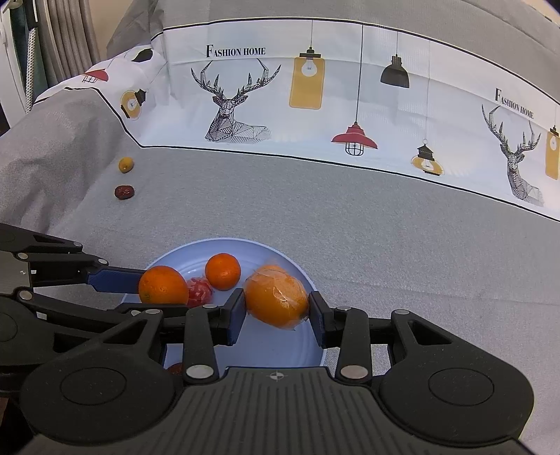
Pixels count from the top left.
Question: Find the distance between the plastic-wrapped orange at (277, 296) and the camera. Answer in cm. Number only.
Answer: 13.1

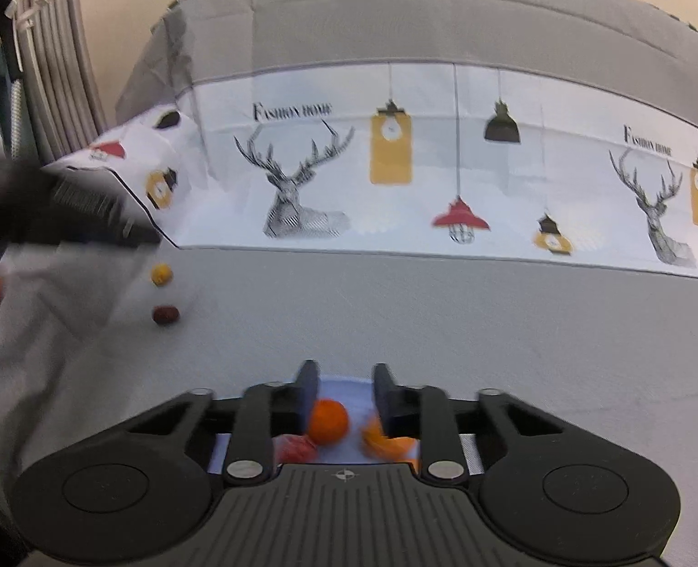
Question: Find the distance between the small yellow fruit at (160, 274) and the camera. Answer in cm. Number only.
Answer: 40.4

